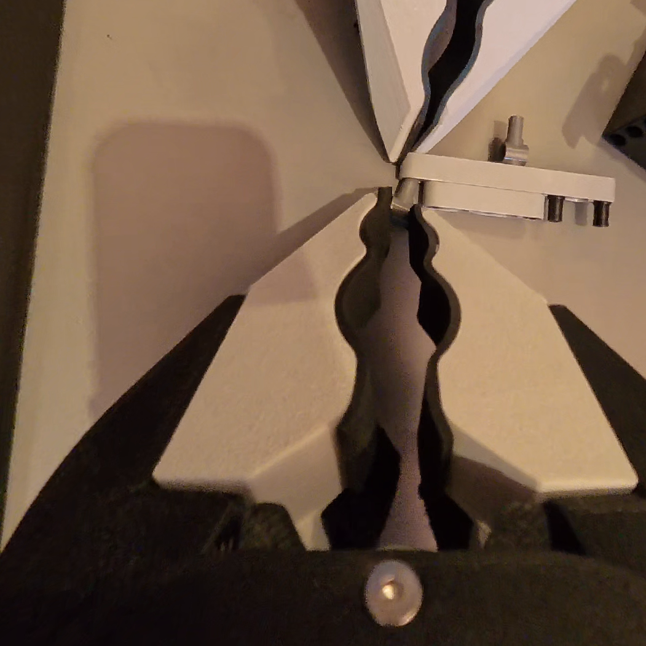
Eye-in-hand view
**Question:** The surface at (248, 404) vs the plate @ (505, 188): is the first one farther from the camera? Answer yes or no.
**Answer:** no

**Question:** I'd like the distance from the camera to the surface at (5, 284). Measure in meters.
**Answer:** Around 0.133m.

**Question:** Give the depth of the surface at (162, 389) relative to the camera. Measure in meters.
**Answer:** I'd estimate 0.083m.

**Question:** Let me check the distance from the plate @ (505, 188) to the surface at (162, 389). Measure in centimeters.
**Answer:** ~11.0cm

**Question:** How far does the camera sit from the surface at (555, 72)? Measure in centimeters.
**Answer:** 15.4cm or so.

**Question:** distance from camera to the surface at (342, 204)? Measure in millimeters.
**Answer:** 148mm from the camera.

